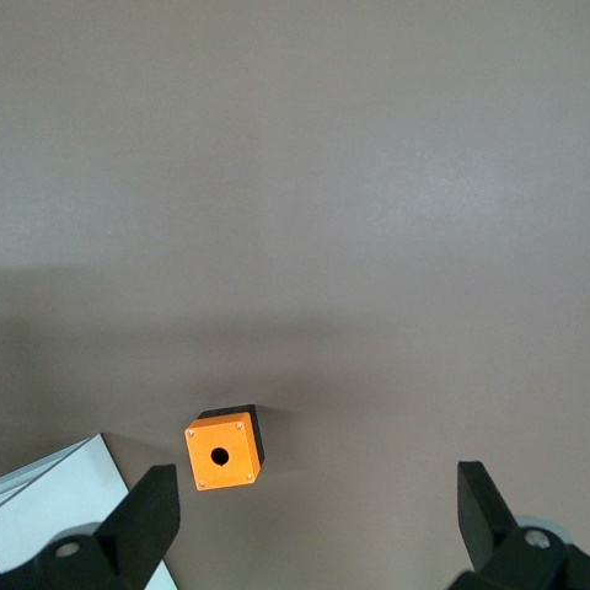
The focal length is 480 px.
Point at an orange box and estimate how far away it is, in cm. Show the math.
Position in the image: (225, 439)
Edges: (189, 454), (261, 442)
Apparent size = sqrt((261 - 189)**2 + (454 - 442)**2) = 73 px
True size ~ 8.5 cm
Distance from the camera = focal length * true size / apparent size = 480 * 8.5 / 73 = 55.9 cm
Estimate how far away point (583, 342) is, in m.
0.594
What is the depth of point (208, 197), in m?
0.589
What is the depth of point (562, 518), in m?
0.621
